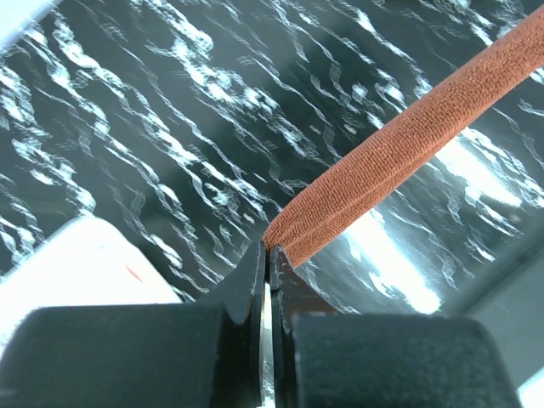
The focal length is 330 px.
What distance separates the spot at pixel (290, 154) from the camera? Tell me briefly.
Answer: Looks like 47 centimeters.
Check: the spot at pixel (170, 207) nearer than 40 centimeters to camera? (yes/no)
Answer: No.
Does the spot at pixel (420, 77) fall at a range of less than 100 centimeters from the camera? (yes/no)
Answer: Yes.
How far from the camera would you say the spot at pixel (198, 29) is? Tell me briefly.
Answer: 48 centimeters from the camera.
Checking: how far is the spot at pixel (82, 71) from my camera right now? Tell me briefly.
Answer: Its depth is about 49 centimeters.
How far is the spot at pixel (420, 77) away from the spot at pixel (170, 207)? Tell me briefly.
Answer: I get 40 centimeters.
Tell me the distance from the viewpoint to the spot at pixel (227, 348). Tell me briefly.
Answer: 5 centimeters.
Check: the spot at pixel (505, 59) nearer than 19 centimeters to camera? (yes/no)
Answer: Yes.
